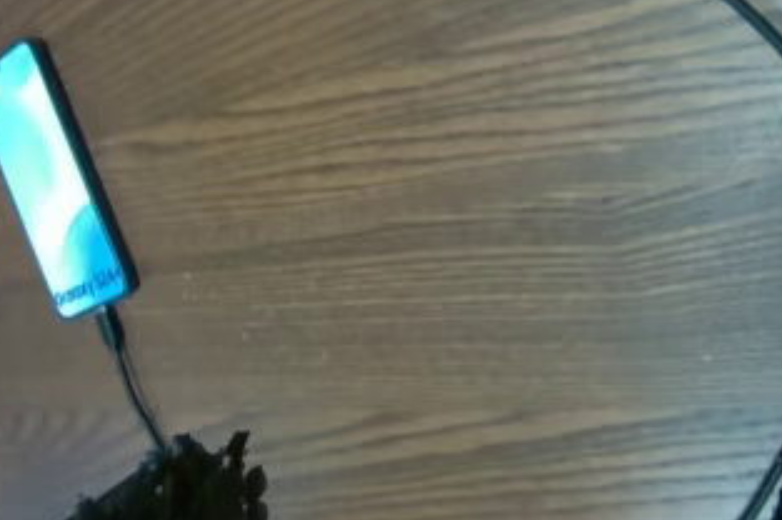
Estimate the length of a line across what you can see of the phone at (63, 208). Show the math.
Physical size ≈ 15.7 cm
Edge pixels: (3, 56), (103, 307)
Size in pixels = √((103 - 3)² + (307 - 56)²) = 270 px
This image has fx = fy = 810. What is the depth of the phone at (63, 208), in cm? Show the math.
Depth = focal length · physical size / size in pixels = 810 · 15.7 / 270 = 47.1 cm
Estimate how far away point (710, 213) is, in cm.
31.1
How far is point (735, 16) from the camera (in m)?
0.29
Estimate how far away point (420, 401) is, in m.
0.39
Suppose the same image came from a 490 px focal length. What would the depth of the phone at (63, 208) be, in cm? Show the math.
Depth = focal length · physical size / size in pixels = 490 · 15.7 / 270 = 28.5 cm
